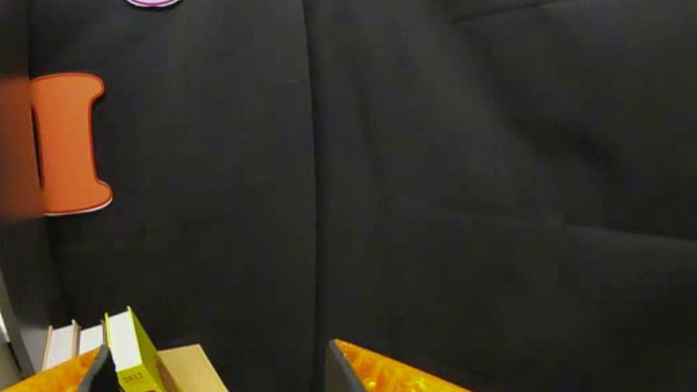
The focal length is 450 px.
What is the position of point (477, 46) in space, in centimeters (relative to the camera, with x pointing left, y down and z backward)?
(-23.0, -26.8, -66.8)

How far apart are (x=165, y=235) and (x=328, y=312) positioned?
486 millimetres

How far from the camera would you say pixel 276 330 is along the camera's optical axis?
101.8 cm

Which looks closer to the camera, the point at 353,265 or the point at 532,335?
the point at 532,335

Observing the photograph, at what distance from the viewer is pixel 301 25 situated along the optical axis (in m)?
0.91

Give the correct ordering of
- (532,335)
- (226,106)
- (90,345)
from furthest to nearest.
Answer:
(226,106)
(532,335)
(90,345)

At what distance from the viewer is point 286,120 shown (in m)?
0.92

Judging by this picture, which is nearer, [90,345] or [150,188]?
[90,345]

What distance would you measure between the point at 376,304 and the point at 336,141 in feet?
1.41

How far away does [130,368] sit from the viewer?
0.42 metres

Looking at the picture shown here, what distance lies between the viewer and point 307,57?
3.088ft

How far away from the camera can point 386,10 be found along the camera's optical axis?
0.81 meters

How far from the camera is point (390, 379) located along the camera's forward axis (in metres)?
0.13

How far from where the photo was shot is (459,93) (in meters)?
0.72

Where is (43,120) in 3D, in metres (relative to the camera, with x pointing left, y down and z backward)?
(0.529, -0.145, -0.612)

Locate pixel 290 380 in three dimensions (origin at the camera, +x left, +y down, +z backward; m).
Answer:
(0.123, 0.574, -1.086)

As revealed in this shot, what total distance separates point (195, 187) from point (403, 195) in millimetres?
421

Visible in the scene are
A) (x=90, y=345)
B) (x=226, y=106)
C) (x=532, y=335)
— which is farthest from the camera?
(x=226, y=106)

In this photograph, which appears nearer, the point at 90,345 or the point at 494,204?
the point at 90,345

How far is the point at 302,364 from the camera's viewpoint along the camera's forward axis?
43.00 inches

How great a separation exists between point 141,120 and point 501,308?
770mm

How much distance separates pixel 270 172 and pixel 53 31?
558 mm

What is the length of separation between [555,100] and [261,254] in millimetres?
693
